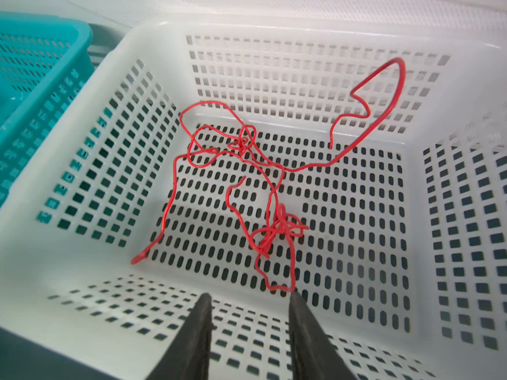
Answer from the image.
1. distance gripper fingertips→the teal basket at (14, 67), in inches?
16.9 inches
